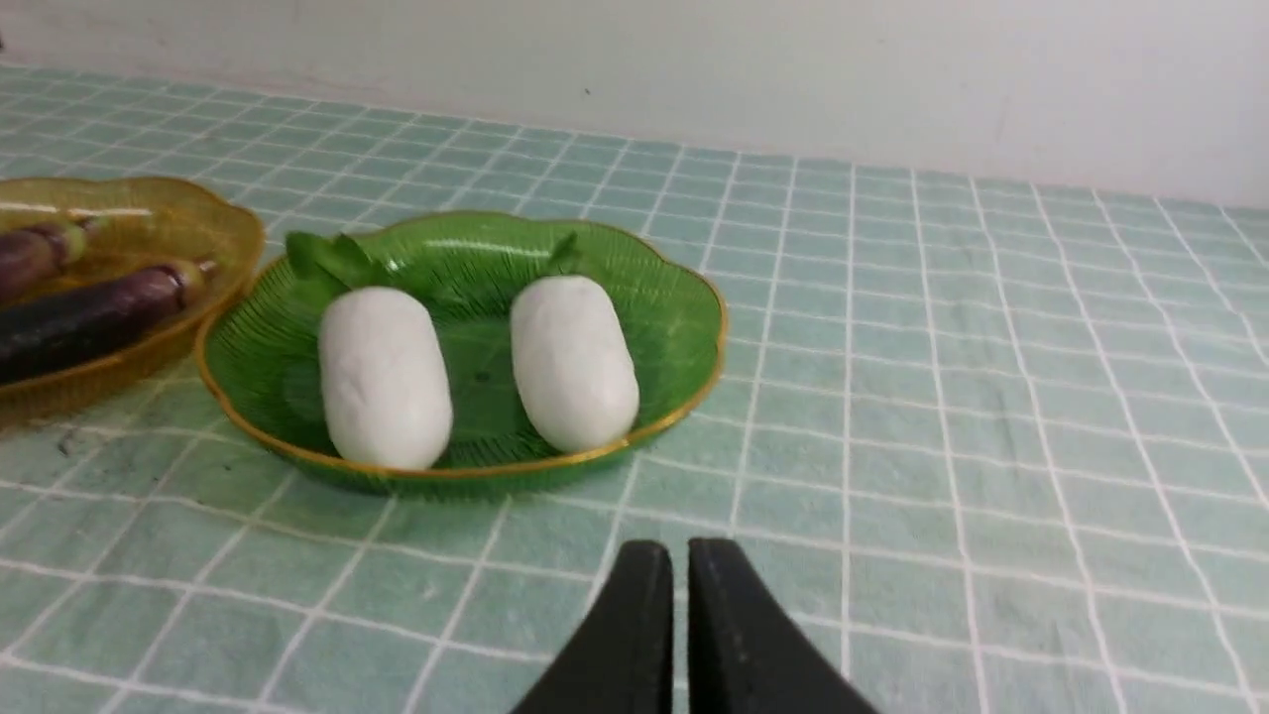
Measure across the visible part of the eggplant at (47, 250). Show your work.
Actual size ≈ 3.0 cm
Edge pixels: (38, 223), (56, 274)
Size in pixels = √((56 - 38)² + (274 - 223)²) = 54 px
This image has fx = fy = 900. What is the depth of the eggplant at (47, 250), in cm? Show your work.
Distance from the camera = focal length × actual size / size in pixels = 900 × 3.0 / 54 = 50.0 cm
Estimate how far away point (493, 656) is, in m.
0.330
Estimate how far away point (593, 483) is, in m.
0.410
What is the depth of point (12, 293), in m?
0.499
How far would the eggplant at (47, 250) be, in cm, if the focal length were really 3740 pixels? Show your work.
Distance from the camera = focal length × actual size / size in pixels = 3740 × 3.0 / 54 = 207.8 cm
